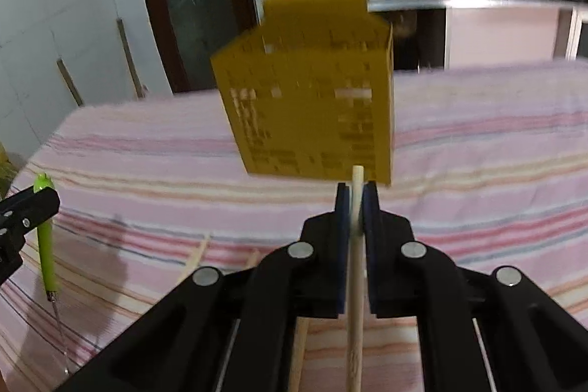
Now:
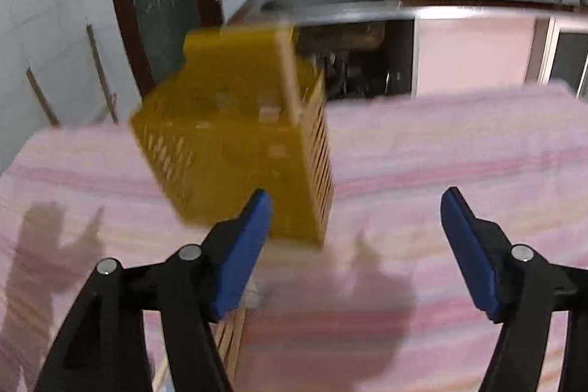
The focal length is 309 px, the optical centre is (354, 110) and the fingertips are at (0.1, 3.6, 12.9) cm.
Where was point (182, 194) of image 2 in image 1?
[252, 141]
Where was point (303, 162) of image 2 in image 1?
[384, 101]
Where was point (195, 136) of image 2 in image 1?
[283, 74]
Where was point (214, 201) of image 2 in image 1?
[291, 142]
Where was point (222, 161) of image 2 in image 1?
[307, 98]
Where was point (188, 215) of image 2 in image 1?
[255, 164]
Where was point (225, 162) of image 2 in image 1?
[310, 99]
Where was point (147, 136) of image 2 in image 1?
[227, 80]
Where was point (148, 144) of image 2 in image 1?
[227, 88]
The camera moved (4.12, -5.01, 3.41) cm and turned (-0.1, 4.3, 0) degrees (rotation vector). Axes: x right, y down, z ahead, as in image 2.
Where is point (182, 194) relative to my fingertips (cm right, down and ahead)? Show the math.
Match in image 1: (252, 141)
Lens distortion: too large to triangulate
Estimated depth: about 23.7 cm
Right of the camera: about -15.3 cm
Down from the camera: about 7.6 cm
From the fingertips = (right, down, depth) - fingertips = (-15.3, 7.6, 23.7) - (0.1, 3.6, 12.9) = (-15.4, 4.0, 10.8) cm
Between the fingers? no
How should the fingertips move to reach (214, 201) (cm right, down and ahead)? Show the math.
Match in image 1: (291, 142)
Lens distortion: too large to triangulate
Estimated depth: about 23.4 cm
Right of the camera: about -11.8 cm
Down from the camera: about 7.7 cm
From the fingertips = (right, down, depth) - fingertips = (-11.8, 7.7, 23.4) - (0.1, 3.6, 12.9) = (-11.9, 4.1, 10.5) cm
Between the fingers? no
